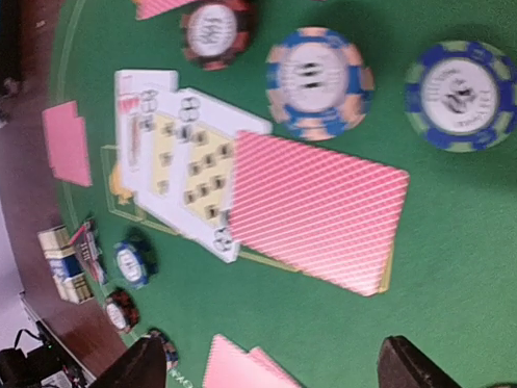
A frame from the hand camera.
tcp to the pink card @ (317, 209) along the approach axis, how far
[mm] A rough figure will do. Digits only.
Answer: 81
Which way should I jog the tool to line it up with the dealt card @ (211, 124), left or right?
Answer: left
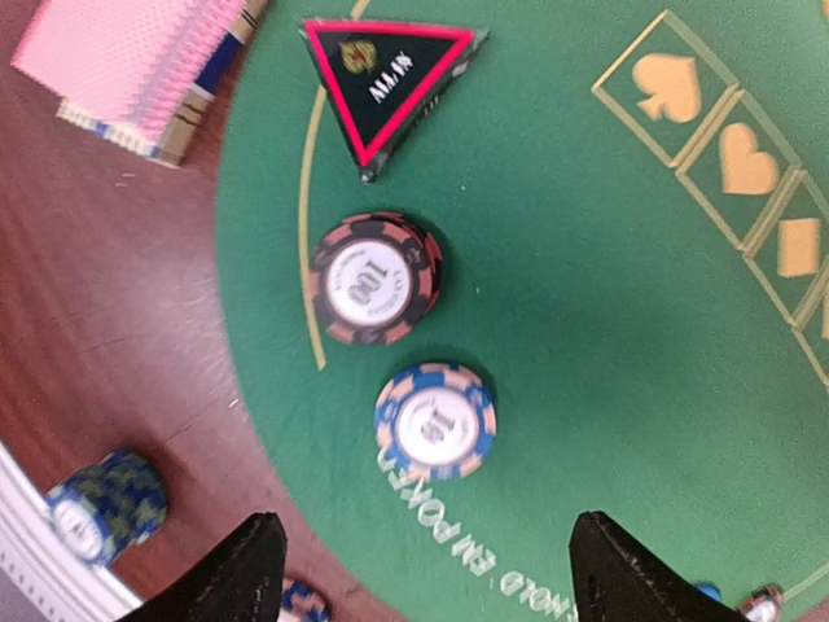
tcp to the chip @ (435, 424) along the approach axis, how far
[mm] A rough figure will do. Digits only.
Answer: 54
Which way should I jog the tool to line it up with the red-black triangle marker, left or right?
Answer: left
